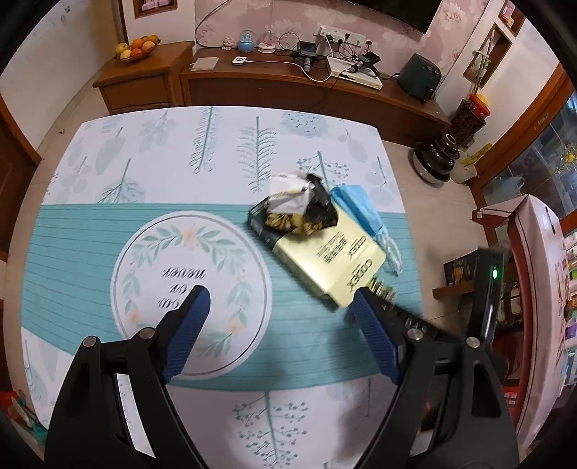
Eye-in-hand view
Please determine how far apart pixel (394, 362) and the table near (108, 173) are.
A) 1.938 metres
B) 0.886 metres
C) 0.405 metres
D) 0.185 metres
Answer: C) 0.405 metres
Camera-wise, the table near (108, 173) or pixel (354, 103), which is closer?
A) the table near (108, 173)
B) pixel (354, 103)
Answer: A) the table near (108, 173)
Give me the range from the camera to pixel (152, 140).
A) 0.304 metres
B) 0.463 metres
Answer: A) 0.304 metres
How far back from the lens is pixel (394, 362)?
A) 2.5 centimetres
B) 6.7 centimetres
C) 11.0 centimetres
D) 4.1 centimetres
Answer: B) 6.7 centimetres
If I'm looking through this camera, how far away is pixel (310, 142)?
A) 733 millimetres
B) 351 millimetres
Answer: B) 351 millimetres
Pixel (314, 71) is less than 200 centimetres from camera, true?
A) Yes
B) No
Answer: A) Yes
